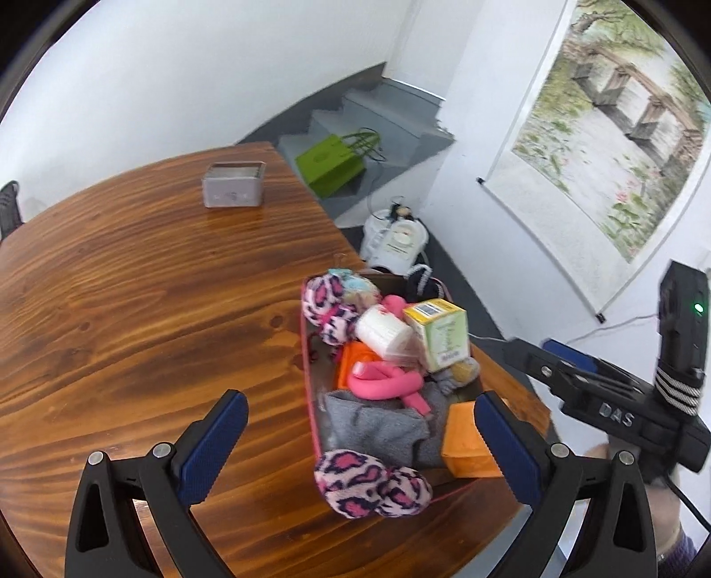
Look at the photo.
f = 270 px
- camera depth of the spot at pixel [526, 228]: 0.919 metres
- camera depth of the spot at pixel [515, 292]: 1.046 metres
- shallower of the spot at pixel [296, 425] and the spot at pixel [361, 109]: the spot at pixel [296, 425]
